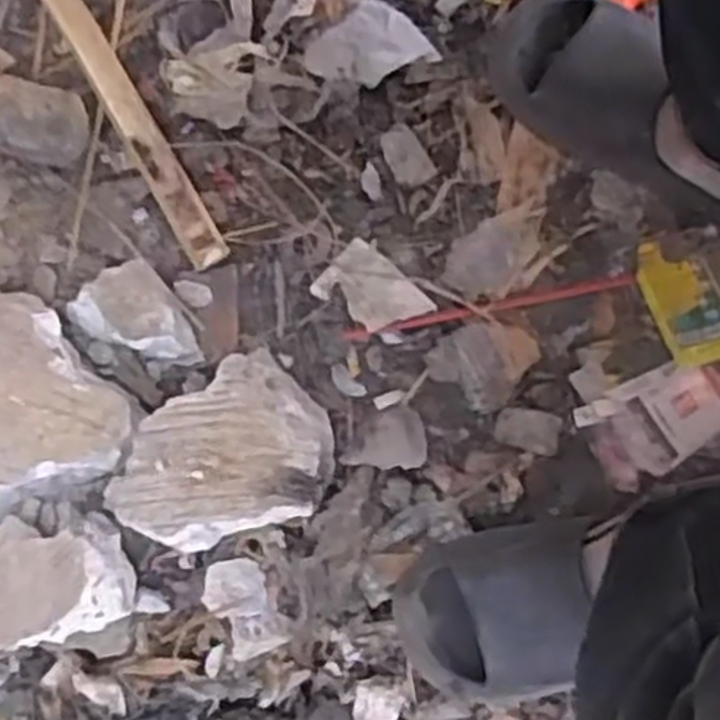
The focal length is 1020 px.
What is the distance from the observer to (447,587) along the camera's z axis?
722 mm

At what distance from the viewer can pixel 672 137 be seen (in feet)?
2.370

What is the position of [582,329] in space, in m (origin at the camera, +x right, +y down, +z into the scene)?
(0.172, -0.024, 0.781)

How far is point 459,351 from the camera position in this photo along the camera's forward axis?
0.785m

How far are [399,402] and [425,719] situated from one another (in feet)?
0.788

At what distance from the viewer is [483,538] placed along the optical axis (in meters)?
0.741

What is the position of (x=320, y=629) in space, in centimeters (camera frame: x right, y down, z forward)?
(-3.0, 20.4, 76.9)

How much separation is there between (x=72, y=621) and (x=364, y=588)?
21.4cm

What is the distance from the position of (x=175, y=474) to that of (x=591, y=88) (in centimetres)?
41.7

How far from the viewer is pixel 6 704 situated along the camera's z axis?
32.22 inches

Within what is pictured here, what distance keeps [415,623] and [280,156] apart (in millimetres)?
384

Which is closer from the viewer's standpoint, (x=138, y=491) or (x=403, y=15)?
(x=138, y=491)

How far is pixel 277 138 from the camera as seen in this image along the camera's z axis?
83.2 centimetres

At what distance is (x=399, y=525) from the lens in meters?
0.770

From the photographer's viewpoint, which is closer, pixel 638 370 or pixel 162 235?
pixel 638 370

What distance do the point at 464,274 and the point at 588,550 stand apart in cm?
23.6

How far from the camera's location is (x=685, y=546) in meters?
0.515

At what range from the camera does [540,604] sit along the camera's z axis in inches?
27.40

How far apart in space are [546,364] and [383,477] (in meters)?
0.151

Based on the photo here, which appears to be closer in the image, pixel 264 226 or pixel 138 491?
pixel 138 491

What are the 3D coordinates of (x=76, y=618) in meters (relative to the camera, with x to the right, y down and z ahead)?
(-0.205, 0.188, 0.752)
